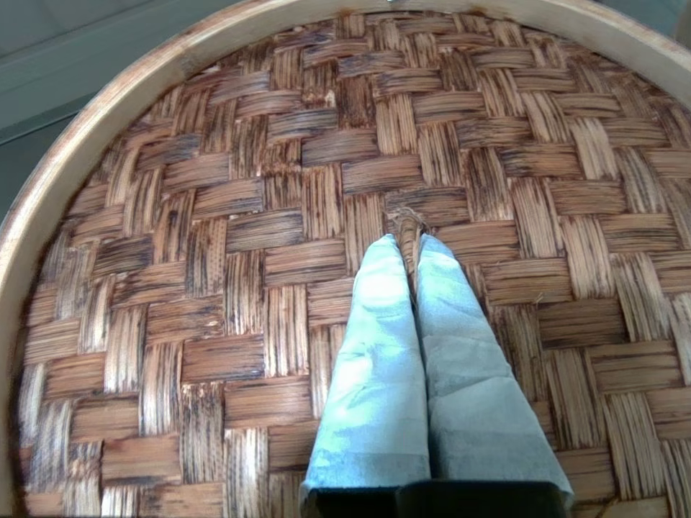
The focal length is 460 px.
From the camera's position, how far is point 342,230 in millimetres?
164

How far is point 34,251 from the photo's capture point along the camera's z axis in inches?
6.75

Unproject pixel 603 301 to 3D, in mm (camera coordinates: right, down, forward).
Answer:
(82, 13, 143)

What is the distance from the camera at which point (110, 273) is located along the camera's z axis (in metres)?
0.170

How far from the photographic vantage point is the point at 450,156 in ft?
0.571

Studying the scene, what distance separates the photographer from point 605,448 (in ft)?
0.419

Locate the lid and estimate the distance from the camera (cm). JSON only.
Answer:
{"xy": [227, 288], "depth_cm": 16.0}

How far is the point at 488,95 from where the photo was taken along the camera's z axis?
18.6cm

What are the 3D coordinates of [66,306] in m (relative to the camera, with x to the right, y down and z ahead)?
(-0.098, 0.016, 0.167)

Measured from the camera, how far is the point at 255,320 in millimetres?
154

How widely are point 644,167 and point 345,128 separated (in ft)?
0.367

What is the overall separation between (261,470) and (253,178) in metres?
0.102

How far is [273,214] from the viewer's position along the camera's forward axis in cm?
17.0

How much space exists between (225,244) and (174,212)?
26mm

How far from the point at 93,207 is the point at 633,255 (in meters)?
0.194

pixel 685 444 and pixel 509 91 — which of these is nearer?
pixel 685 444

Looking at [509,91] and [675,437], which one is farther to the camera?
[509,91]

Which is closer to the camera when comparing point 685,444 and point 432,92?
point 685,444
